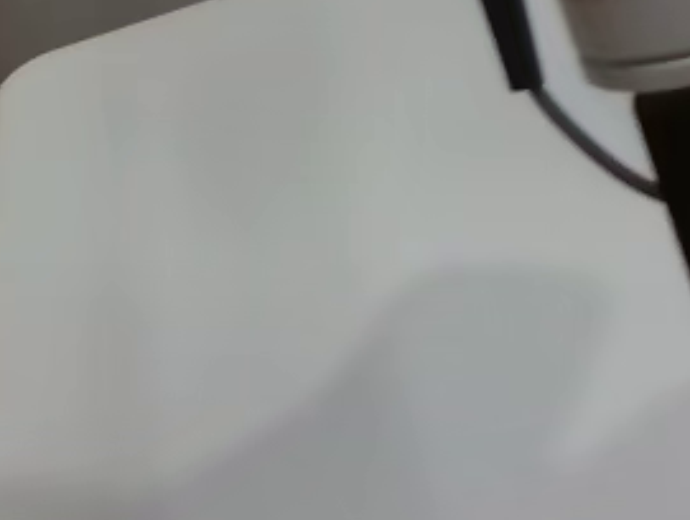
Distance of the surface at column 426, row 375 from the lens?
That's 48.8 centimeters.
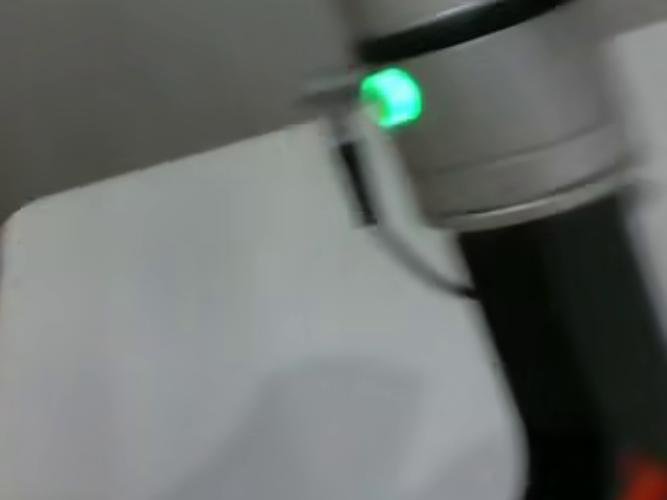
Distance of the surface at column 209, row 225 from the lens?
That's 65.5 centimeters.
